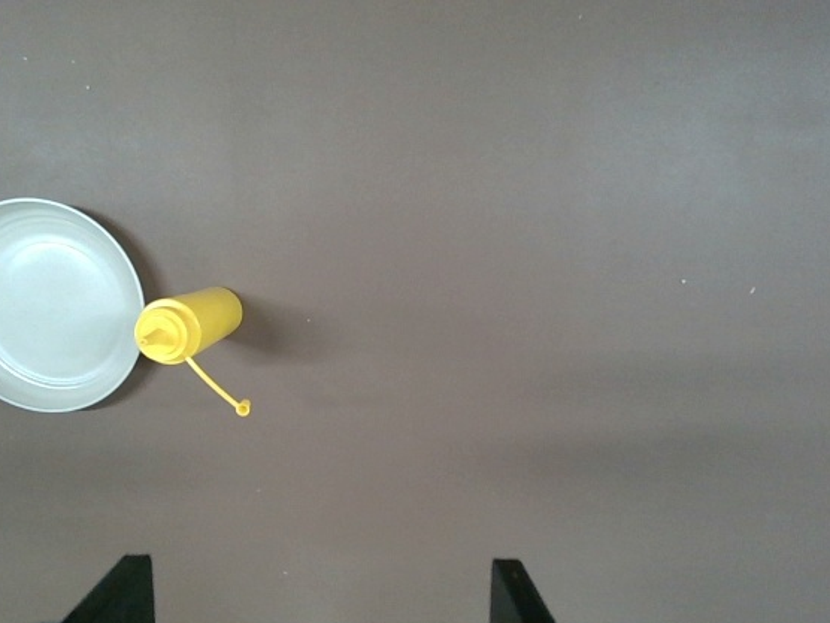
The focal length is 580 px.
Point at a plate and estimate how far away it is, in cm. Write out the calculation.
Pixel: (38, 292)
Edges: (27, 408), (47, 200)
Apparent size = √((47 − 27)² + (408 − 200)²) = 209 px
Real size ≈ 19.8 cm
Depth = focal length × real size ÷ apparent size = 580 × 19.8 ÷ 209 = 54.9 cm
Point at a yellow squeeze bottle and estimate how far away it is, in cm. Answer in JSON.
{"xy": [184, 324], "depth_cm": 40.3}
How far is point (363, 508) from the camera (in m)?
0.587
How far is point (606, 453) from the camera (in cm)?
56.7
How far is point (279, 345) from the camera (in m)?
0.553
